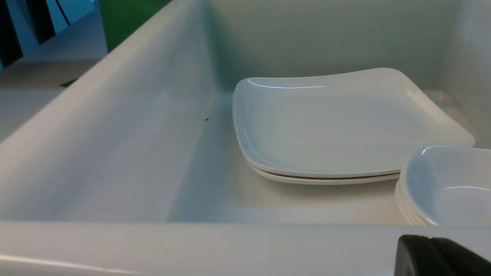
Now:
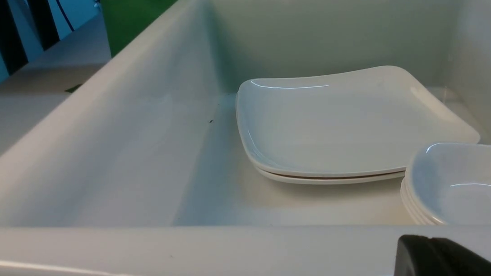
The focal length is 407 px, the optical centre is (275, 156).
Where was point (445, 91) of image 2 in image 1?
[441, 94]
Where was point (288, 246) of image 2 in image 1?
[284, 244]
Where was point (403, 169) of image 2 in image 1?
[398, 171]
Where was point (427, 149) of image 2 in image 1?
[422, 152]
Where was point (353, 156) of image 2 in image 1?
[349, 157]
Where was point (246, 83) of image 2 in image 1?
[243, 82]
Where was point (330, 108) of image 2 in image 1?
[326, 108]
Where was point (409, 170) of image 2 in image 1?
[404, 172]
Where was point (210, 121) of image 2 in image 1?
[206, 119]
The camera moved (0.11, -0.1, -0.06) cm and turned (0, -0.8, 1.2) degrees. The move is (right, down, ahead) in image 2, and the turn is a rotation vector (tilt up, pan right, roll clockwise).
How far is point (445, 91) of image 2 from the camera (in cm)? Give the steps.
Match in image 1: (441, 94)
Lens distortion: small
Without the rotation = (441, 94) rotated by (0, 0.8, -1.2) degrees = (446, 90)
Disparity in x = 446 - 445 = 1 px, too small to triangulate
Estimated depth ≈ 57.8 cm
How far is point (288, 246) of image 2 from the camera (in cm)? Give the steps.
Match in image 1: (284, 244)
Lens distortion: small
Without the rotation = (284, 244) rotated by (0, 0.8, -1.2) degrees = (292, 244)
Disparity in x = 292 - 288 = 4 px, too small to triangulate
Estimated depth ≈ 14.2 cm
